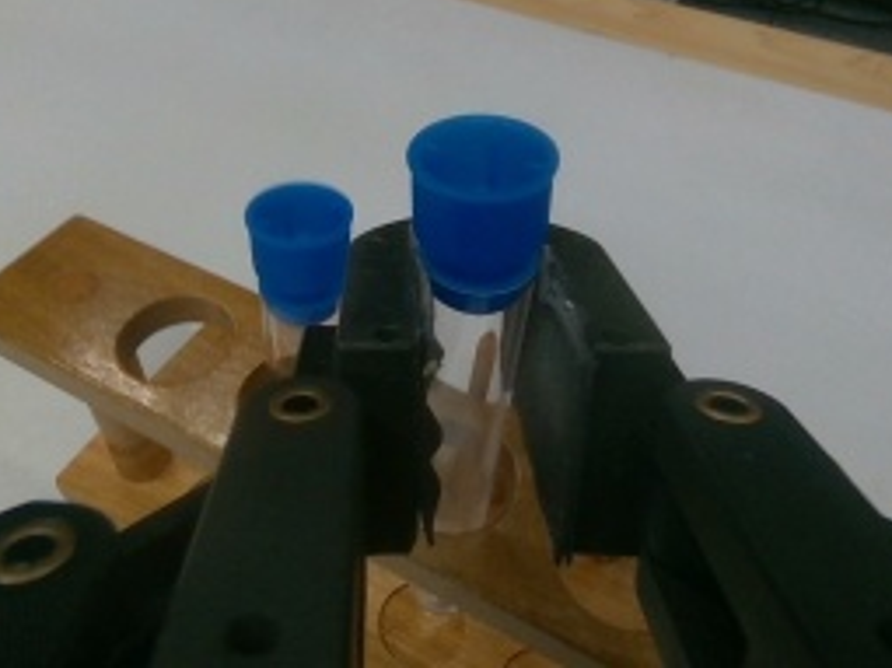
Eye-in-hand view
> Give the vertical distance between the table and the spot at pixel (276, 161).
0.0 cm
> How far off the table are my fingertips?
12.0 cm
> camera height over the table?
20.3 cm
